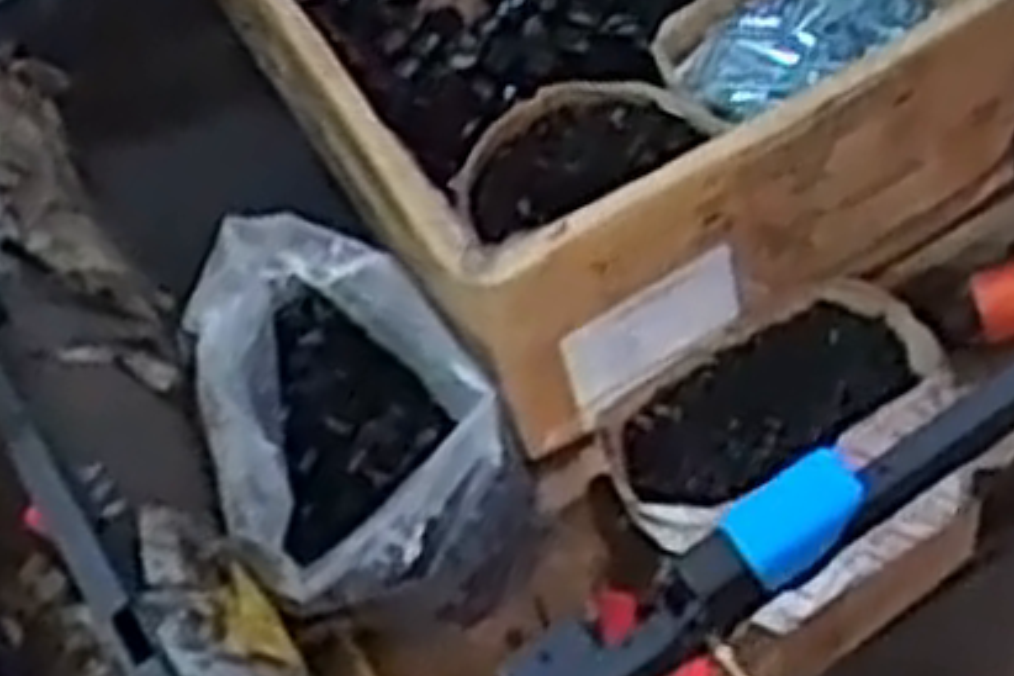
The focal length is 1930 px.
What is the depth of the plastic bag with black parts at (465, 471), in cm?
95.3
